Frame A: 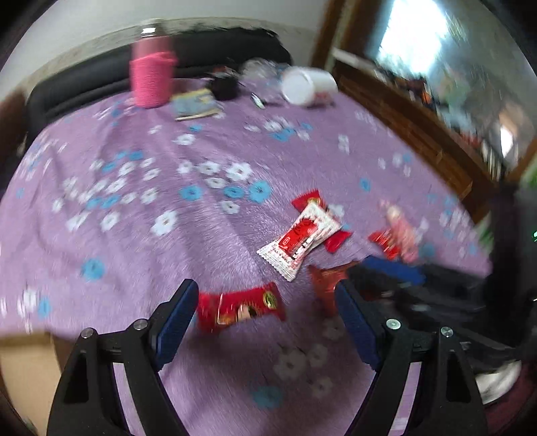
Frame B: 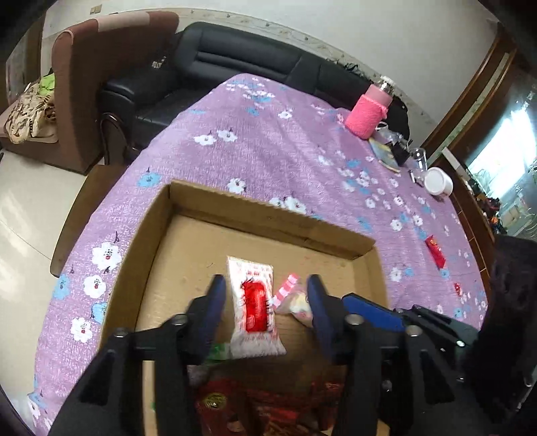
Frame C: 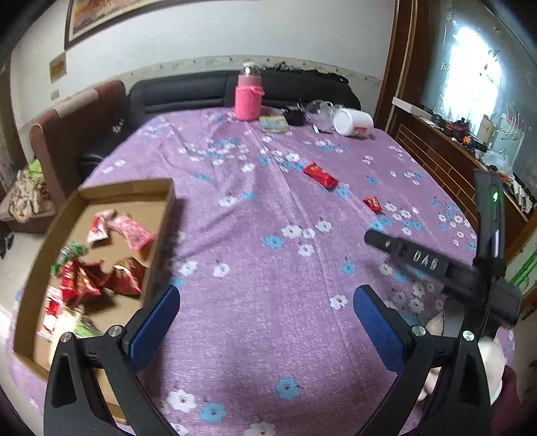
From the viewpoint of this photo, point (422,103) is 99.6 cm away.
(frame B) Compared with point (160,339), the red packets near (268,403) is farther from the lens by 4.3 cm.
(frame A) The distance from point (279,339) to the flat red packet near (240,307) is 4.2 cm.
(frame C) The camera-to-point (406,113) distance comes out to 102.7 cm.
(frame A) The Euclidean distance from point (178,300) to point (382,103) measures 119.1 cm.
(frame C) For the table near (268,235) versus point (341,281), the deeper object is the table near (268,235).
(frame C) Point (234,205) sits 30.1 cm from the camera.
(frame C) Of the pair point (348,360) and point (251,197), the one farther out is point (251,197).
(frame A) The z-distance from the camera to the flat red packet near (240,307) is 13.8 cm.
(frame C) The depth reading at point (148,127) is 52.3 cm.
